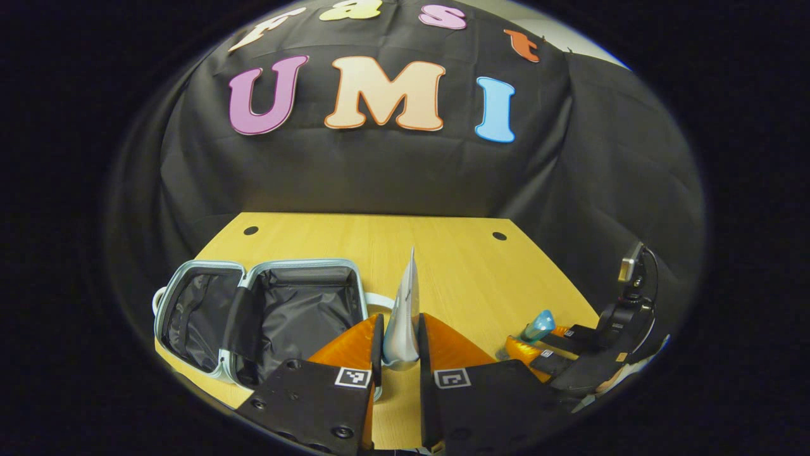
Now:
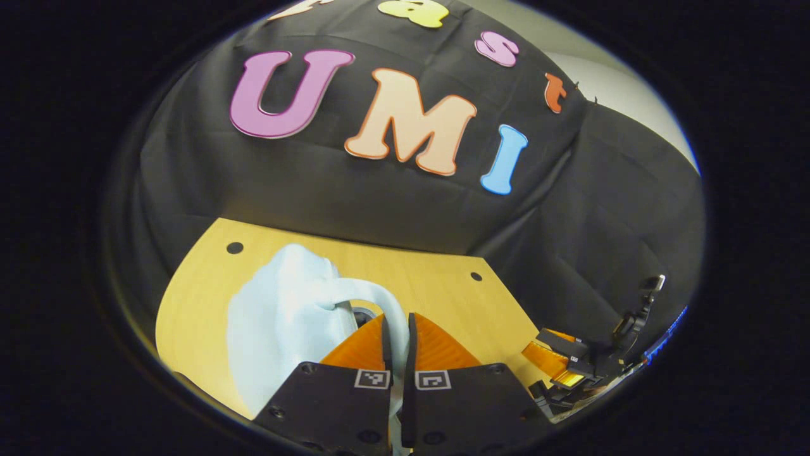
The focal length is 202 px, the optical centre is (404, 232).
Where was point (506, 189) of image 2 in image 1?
[508, 136]
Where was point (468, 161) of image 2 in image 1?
[455, 116]
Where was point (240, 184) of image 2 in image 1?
[251, 177]
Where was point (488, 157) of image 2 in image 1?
[475, 108]
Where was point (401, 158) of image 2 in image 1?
[380, 122]
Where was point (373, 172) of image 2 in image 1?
[360, 141]
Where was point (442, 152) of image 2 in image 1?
[422, 110]
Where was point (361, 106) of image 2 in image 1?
[330, 90]
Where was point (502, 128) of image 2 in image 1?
[480, 80]
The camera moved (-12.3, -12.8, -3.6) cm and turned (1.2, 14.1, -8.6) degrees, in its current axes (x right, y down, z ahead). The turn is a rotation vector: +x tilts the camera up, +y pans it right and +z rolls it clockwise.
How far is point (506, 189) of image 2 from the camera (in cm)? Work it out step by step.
Match in image 1: (508, 136)
Lens distortion: too large to triangulate
Depth by eye ≈ 70.5 cm
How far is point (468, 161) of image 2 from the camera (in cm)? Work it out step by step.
Match in image 1: (455, 116)
Lens distortion: too large to triangulate
Depth by eye ≈ 58.5 cm
